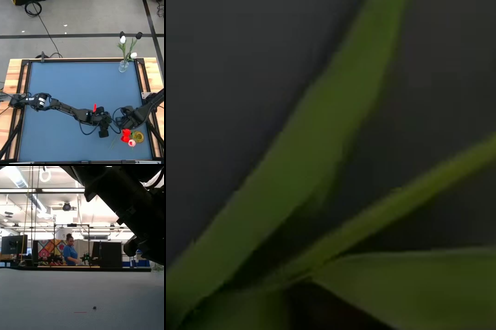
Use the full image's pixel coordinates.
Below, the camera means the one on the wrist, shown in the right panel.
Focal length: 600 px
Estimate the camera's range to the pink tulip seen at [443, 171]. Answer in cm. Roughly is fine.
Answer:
12 cm or so.
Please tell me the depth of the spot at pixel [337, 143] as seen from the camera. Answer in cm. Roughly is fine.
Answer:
Estimated at 11 cm.
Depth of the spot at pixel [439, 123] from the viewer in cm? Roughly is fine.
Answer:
12 cm, roughly.
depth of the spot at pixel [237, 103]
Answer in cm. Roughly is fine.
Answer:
Roughly 11 cm from the viewpoint.
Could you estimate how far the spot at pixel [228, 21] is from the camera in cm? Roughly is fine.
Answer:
10 cm.
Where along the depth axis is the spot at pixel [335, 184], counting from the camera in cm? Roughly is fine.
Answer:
It's about 12 cm away.
